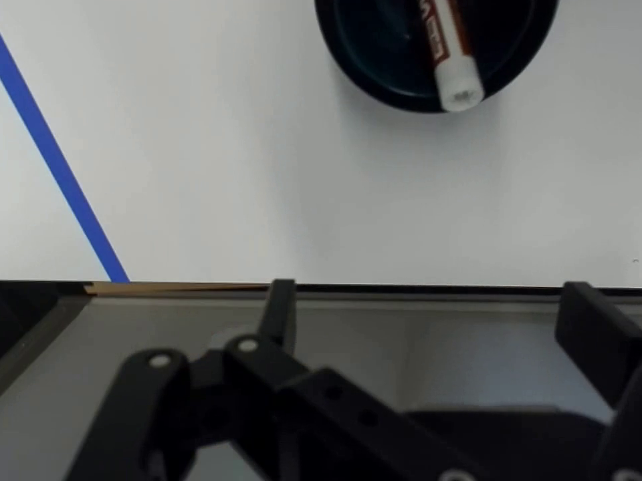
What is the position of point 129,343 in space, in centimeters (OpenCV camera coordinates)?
(-52.8, 28.4, 136.6)

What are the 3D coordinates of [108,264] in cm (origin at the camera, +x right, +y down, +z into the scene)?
(-21.4, 2.4, 50.0)

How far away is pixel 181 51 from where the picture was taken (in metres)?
0.349

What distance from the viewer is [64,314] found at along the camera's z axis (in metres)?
1.581

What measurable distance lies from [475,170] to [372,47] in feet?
0.437

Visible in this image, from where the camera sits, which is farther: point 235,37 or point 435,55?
point 235,37

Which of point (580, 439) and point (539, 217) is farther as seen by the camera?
point (539, 217)

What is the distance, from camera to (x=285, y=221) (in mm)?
410

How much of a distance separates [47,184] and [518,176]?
1.334 feet

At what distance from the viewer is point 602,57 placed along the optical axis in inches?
11.02

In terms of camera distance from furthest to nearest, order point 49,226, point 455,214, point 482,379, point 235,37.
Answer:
point 482,379 > point 49,226 > point 455,214 > point 235,37

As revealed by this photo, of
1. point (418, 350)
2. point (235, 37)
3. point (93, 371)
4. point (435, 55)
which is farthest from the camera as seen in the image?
point (93, 371)

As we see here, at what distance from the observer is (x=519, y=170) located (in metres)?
0.331

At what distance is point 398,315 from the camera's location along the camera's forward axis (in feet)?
4.238

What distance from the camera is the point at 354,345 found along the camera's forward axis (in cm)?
123.3

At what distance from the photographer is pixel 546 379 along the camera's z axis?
1039 millimetres

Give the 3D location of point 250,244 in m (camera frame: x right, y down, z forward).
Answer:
(-0.062, 0.003, 0.434)

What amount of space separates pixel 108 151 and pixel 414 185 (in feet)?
0.839

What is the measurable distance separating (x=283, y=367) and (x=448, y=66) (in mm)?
162

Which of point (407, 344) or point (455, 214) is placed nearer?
point (455, 214)

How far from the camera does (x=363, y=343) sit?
123.5 cm

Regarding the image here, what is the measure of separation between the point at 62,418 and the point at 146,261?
92.6 centimetres

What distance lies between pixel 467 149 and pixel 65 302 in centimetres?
161.3
